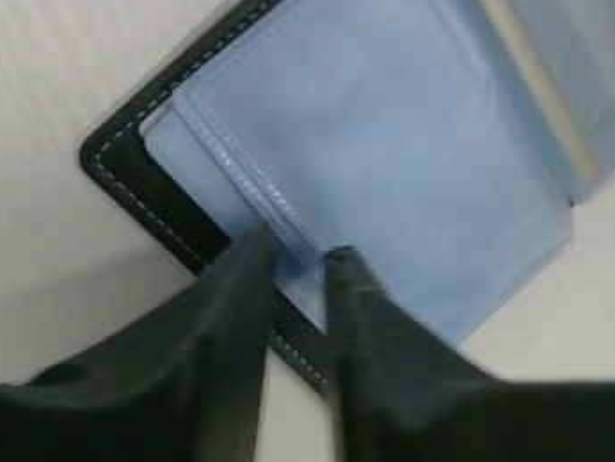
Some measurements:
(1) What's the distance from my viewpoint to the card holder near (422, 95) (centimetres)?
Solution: 15.1
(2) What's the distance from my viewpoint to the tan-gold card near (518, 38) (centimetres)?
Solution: 16.2
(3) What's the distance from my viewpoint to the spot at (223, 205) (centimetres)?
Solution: 14.3
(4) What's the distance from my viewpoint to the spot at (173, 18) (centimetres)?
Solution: 13.6
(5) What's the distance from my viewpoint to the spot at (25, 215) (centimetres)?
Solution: 13.7
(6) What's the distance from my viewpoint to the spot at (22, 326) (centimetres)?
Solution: 14.4
